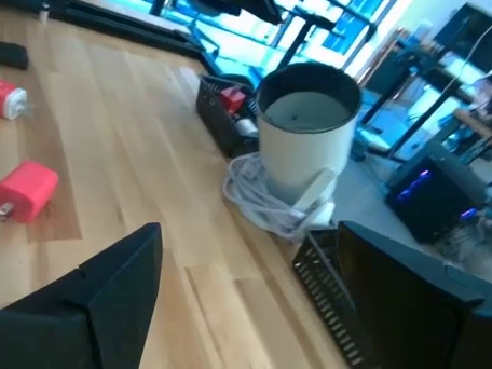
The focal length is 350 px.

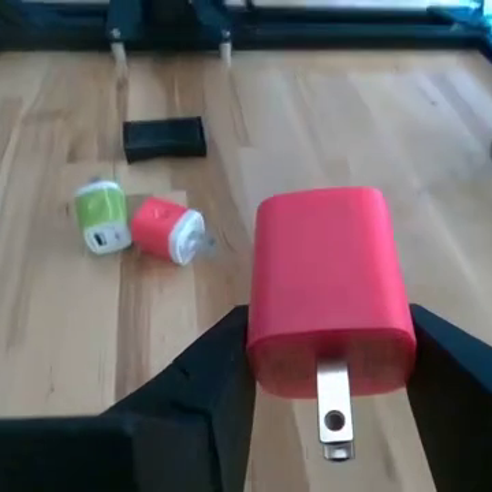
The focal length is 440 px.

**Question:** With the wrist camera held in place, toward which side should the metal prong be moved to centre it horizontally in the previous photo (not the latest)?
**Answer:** Right.

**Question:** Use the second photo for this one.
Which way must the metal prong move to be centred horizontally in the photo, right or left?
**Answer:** Left.

